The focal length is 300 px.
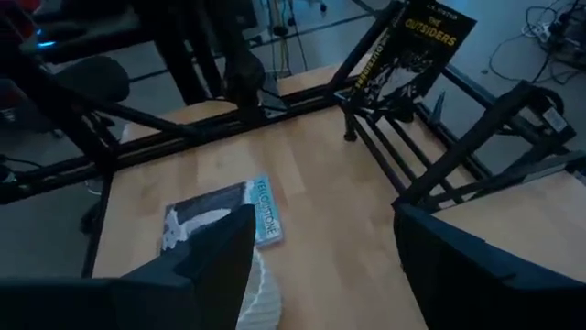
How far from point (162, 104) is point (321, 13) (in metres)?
1.822

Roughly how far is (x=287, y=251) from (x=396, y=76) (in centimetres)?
35.6

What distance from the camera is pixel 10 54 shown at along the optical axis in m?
0.474

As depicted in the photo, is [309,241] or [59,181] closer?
[309,241]

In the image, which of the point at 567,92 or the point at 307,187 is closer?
the point at 307,187

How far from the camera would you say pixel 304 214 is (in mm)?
552

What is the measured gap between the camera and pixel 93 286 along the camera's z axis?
0.035m

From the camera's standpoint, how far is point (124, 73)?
4.185ft

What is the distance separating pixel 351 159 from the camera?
0.626 m

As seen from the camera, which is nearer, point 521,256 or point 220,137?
point 521,256

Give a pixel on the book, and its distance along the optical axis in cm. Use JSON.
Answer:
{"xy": [417, 42], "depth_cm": 47.2}

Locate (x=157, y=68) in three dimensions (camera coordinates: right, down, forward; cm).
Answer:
(-123.9, -89.2, 266.8)

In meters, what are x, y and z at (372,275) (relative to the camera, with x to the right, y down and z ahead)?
(0.122, 0.169, 0.459)

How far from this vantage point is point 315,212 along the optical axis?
0.554m

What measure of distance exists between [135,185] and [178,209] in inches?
5.93

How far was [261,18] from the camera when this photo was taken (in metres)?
1.609

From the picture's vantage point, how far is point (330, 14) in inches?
115.18

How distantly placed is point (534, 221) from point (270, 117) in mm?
555
